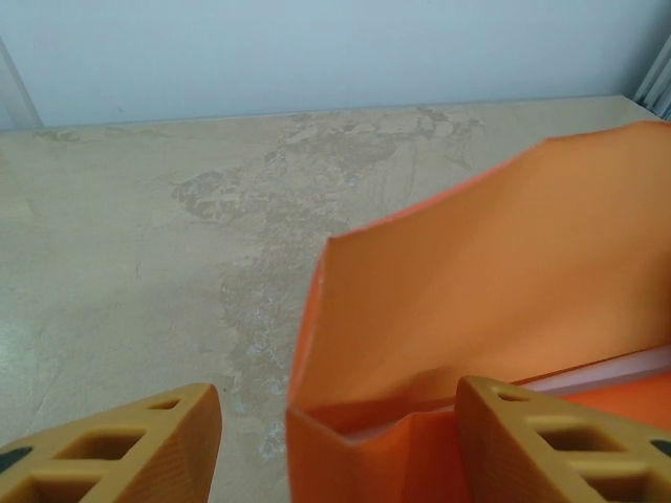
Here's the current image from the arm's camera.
- From where this photo was taken, how far away is the spot at 460,100?
A) 64.4 centimetres B) 97.7 centimetres
- A
- Range to the spot at 239,370?
A) 26.7 centimetres B) 6.9 centimetres C) 13.6 centimetres
- A
- Figure out whether the spot at 436,33 or the spot at 155,137 is nearer the camera.
A) the spot at 436,33 B) the spot at 155,137
- B
- Report the depth value at the spot at 497,36.
A) 123.9 centimetres B) 263.4 centimetres C) 27.4 centimetres D) 58.3 centimetres
- D
